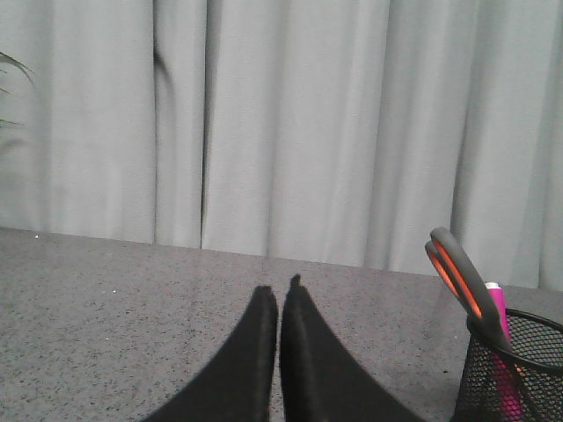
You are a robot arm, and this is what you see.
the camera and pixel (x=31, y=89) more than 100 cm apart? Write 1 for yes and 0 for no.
0

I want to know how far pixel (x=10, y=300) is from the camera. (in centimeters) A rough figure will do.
About 46 cm.

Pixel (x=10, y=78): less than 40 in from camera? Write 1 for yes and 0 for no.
1

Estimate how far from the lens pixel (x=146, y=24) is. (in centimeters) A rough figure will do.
It's 61 cm away.

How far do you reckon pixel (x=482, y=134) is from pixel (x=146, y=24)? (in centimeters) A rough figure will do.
Just about 52 cm.

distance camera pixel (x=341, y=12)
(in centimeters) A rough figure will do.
Roughly 62 cm from the viewpoint.

